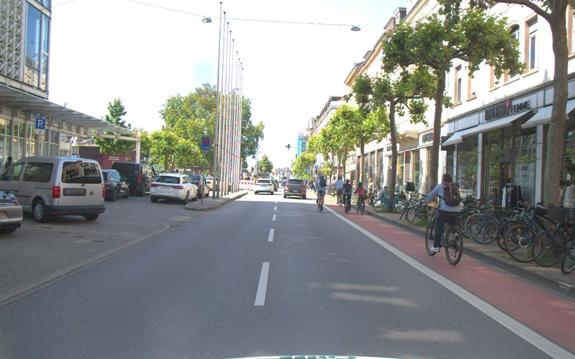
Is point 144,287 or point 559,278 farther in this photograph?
point 559,278

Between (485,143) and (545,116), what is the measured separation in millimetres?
6791

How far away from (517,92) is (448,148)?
706 centimetres

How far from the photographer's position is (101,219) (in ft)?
50.5

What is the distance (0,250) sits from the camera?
9110mm

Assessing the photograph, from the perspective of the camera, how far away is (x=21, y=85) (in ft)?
76.7

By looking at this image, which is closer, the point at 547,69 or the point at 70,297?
the point at 70,297

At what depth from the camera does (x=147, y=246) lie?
10.9 m

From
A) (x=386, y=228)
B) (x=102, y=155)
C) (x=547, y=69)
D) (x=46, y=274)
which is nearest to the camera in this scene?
(x=46, y=274)

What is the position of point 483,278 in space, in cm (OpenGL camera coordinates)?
(324, -165, -818)

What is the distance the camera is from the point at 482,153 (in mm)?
24462

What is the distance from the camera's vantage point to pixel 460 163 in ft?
90.1

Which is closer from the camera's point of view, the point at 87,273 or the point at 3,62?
the point at 87,273

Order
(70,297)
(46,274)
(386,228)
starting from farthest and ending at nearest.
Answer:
(386,228) → (46,274) → (70,297)

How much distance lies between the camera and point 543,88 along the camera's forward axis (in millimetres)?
18958

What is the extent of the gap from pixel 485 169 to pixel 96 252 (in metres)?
20.3

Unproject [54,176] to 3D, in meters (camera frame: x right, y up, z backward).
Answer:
(-6.56, 0.00, -13.31)

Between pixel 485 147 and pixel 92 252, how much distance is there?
67.3ft

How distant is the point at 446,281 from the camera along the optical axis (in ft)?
25.7

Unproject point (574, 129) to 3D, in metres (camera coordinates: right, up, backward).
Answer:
(14.74, 2.36, -25.24)

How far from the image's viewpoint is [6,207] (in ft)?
33.9

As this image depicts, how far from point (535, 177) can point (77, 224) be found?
16.9 m

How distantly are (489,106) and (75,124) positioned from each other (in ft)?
81.0
